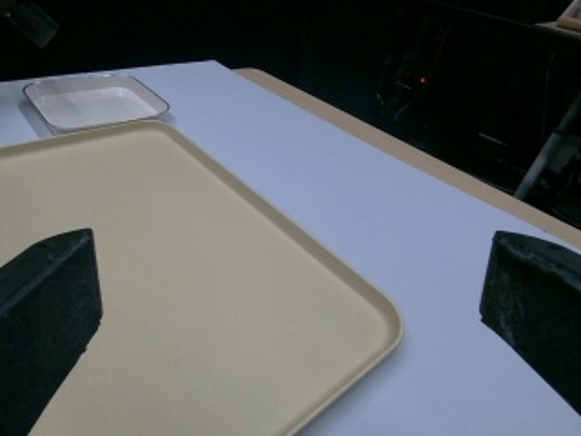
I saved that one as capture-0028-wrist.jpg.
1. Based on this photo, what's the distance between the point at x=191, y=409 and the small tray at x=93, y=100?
Roughly 45.3cm.
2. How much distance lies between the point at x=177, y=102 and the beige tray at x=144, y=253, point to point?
Somewhere around 32.2cm.
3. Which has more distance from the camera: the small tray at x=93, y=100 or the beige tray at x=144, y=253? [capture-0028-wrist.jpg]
The more distant is the small tray.
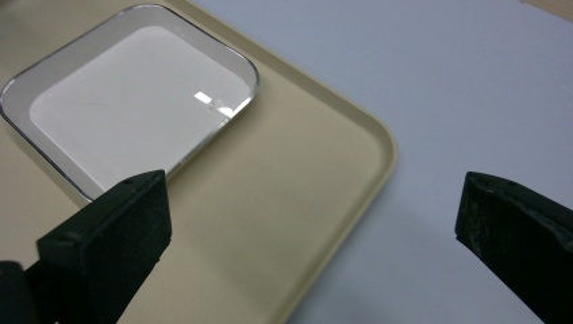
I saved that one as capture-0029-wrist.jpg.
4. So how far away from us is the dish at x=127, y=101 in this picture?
23.5cm, roughly.
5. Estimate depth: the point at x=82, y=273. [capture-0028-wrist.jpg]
Maybe 7.7cm.
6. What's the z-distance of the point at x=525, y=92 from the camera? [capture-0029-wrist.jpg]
The point at x=525, y=92 sits about 25.3cm away.
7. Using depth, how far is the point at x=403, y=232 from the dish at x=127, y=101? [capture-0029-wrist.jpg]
Straight line: 23.1cm.
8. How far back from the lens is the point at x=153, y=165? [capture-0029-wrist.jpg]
The camera is 21.2cm from the point at x=153, y=165.
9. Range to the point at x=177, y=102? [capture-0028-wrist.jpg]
Estimated at 55.7cm.
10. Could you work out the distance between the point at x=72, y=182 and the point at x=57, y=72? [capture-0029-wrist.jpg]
Around 11.0cm.
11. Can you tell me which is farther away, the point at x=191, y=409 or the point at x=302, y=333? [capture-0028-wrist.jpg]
I'd go with the point at x=302, y=333.
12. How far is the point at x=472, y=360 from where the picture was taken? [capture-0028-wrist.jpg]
28.4cm.
